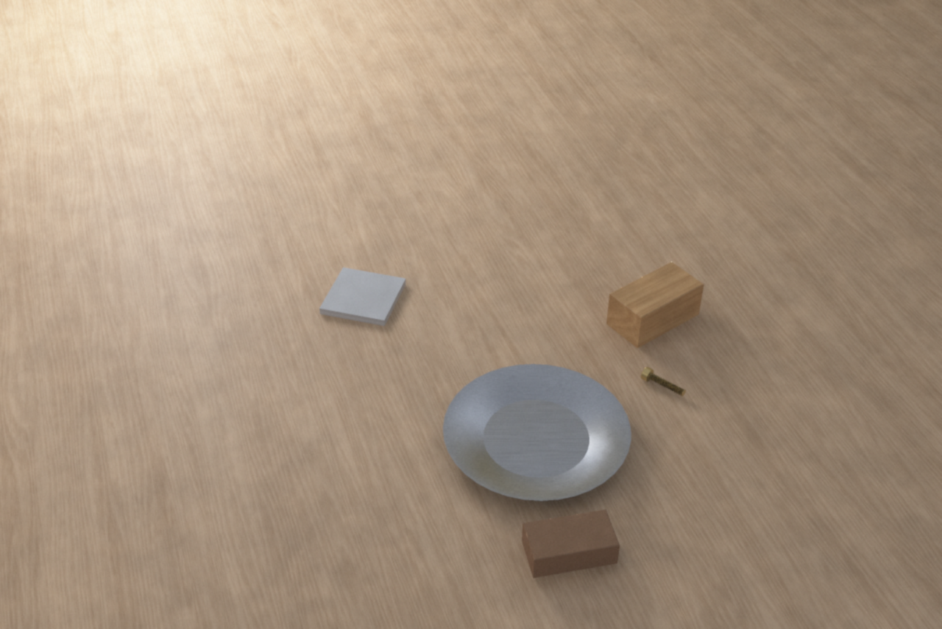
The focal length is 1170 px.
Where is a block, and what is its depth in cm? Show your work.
Position in the image: (654, 304)
Opposite edges: (612, 327), (697, 280)
Span in the image = √((697 - 612)² + (327 - 280)²) = 97 px
Actual span ≈ 11.3 cm
Distance = focal length · actual span / span in the image = 1170 · 11.3 / 97 = 136.3 cm
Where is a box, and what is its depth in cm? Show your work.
Position in the image: (569, 543)
Opposite edges: (525, 551), (615, 536)
Span in the image = √((615 - 525)² + (551 - 536)²) = 91 px
Actual span ≈ 8.7 cm
Distance = focal length · actual span / span in the image = 1170 · 8.7 / 91 = 111.9 cm
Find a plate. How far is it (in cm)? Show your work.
Position in the image: (536, 431)
Opposite edges: (443, 432), (630, 432)
Span in the image = 630 - 443 = 187 px
Actual span ≈ 19.5 cm
Distance = focal length · actual span / span in the image = 1170 · 19.5 / 187 = 122.0 cm
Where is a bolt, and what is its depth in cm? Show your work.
Position in the image: (659, 380)
Opposite edges: (642, 372), (685, 393)
Span in the image = √((685 - 642)² + (393 - 372)²) = 48 px
Actual span ≈ 5.1 cm
Distance = focal length · actual span / span in the image = 1170 · 5.1 / 48 = 124.3 cm
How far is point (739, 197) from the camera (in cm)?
157.0
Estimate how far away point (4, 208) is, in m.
1.549
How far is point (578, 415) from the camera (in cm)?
125.3
